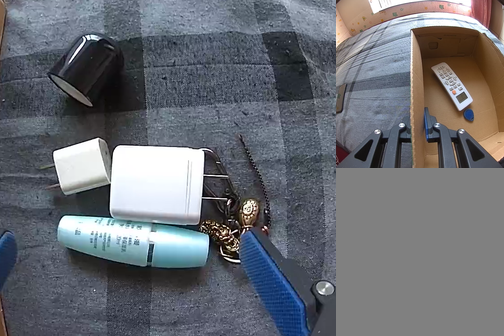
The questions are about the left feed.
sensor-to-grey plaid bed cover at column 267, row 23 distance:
167mm
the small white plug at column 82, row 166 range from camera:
151mm
